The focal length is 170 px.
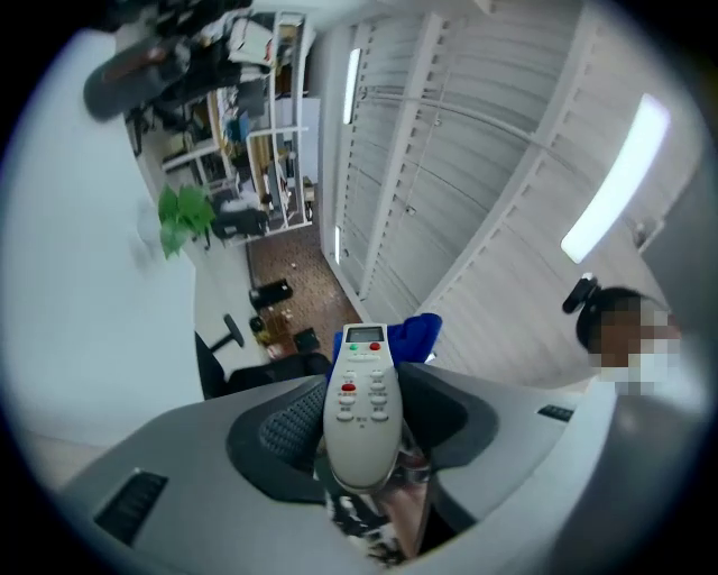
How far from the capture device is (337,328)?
4235 millimetres

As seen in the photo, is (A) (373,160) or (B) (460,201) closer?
(B) (460,201)

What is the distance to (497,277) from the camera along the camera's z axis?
4.909ft

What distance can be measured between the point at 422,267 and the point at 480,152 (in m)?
1.66

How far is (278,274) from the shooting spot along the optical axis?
4784mm

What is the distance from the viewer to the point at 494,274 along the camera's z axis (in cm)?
151.9

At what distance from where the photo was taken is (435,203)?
6.104ft

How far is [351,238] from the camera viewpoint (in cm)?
417.3

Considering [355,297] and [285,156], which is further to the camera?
[355,297]

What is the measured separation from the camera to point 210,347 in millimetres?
820

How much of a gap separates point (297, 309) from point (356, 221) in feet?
8.82

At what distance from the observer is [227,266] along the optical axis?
282.7cm

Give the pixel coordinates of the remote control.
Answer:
(361,405)

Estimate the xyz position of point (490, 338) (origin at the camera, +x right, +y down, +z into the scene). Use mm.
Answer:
(1604, 678, 1751)

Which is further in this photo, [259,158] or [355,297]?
[355,297]

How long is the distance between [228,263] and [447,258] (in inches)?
154.32

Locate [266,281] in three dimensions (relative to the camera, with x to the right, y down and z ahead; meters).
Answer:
(-2.787, -0.080, 4.587)

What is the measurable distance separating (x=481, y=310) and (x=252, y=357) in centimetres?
358.3
